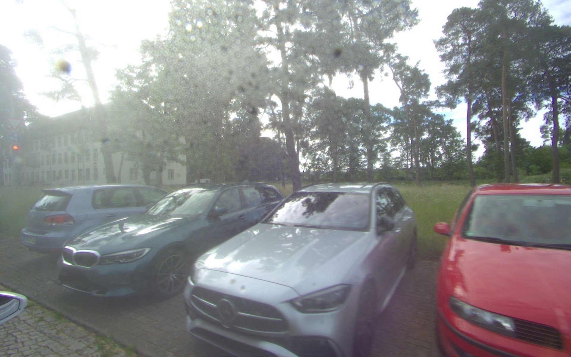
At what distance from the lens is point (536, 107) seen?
109 ft

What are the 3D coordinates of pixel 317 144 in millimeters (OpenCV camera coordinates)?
(6099, -7206, 55850)

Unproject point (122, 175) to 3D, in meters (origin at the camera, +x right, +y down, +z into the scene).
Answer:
(-30.36, -1.56, 54.35)

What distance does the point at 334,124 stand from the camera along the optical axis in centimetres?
1281

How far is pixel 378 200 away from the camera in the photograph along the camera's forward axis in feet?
12.5

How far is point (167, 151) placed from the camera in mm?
33674

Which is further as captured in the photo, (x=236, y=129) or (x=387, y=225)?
(x=236, y=129)

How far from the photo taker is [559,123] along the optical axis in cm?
3427

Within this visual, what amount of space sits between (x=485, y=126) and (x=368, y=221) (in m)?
52.2

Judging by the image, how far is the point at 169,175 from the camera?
206 ft

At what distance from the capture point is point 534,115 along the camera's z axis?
38202 mm

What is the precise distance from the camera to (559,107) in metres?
32.4

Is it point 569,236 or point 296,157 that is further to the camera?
point 296,157

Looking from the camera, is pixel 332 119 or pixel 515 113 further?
pixel 515 113

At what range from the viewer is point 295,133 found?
35.0 ft

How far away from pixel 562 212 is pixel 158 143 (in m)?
32.7

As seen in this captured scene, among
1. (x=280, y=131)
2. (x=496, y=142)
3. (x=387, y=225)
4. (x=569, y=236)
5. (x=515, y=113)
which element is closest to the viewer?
(x=387, y=225)

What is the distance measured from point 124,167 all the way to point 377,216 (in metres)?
60.1

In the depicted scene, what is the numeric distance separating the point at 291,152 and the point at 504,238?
916 cm

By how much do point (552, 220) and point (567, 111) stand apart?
4480cm

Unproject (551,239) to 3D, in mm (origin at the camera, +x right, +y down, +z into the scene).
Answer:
(3092, 617, 3394)

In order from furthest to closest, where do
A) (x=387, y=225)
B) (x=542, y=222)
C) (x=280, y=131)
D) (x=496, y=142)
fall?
(x=496, y=142)
(x=280, y=131)
(x=542, y=222)
(x=387, y=225)

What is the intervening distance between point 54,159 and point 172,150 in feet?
160
